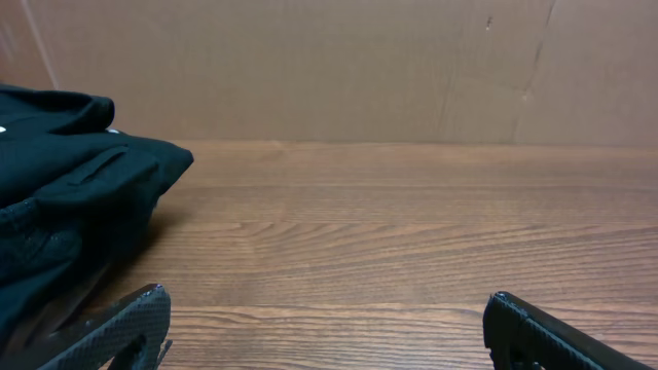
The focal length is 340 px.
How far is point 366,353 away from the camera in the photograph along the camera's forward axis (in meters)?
0.261

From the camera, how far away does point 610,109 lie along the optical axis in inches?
24.23

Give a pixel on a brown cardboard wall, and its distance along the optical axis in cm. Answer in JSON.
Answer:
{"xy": [339, 67], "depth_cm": 56.2}

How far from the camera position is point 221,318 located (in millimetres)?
284

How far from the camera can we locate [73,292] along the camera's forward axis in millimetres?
251

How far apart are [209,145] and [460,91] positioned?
455 millimetres

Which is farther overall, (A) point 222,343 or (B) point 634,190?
(B) point 634,190

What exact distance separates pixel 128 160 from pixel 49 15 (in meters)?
0.430

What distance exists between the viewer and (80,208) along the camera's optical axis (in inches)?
8.79

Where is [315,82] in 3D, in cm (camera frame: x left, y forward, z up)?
(2.7, 57.3, 17.7)

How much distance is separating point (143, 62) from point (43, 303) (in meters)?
0.445

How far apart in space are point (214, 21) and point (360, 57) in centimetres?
23.8

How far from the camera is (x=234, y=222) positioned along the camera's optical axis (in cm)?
40.0

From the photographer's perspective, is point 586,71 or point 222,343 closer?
point 222,343

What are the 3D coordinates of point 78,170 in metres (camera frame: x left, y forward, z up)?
(0.179, 0.235, 0.011)

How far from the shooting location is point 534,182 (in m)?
0.511

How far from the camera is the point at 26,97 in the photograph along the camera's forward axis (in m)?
0.282

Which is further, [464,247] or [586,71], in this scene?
[586,71]
